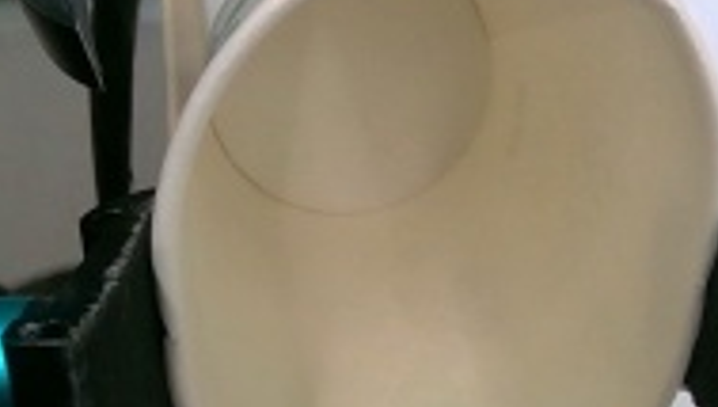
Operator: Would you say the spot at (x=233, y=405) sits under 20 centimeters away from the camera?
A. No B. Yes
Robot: B
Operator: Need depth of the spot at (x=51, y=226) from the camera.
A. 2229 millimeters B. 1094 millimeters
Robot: B
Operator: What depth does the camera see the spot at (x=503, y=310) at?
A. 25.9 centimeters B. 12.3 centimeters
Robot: B
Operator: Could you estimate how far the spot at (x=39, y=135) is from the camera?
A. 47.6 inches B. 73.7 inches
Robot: A
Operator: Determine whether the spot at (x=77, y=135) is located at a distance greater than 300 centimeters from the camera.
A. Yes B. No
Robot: B
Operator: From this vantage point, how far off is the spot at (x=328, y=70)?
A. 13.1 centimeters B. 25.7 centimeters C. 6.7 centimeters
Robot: A
